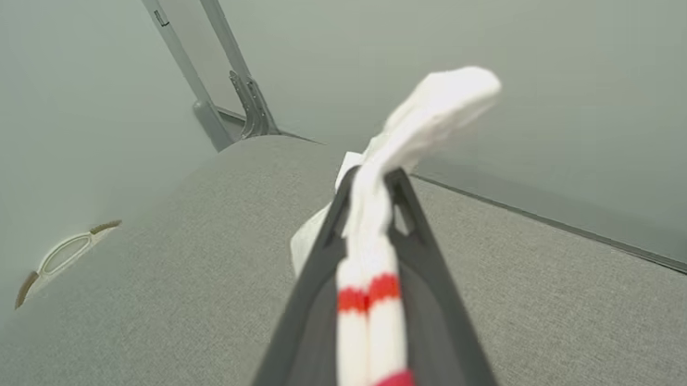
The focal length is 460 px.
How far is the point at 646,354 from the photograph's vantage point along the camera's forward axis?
0.838 feet

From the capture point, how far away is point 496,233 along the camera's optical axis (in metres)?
0.35

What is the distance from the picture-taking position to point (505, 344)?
29.4cm

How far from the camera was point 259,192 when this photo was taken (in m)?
0.46

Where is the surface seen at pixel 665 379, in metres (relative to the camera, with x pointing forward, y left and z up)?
(0.243, -0.170, -0.099)

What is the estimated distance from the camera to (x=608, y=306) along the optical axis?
284 millimetres

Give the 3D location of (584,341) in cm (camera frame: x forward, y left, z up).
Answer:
(27.6, -14.4, -8.8)

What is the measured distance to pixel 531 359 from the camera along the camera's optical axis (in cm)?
28.1

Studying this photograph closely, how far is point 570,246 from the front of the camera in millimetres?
327

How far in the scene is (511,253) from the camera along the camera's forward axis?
0.34 meters

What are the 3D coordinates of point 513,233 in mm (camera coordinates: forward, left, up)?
(349, -130, -30)

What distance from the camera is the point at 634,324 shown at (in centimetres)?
26.9
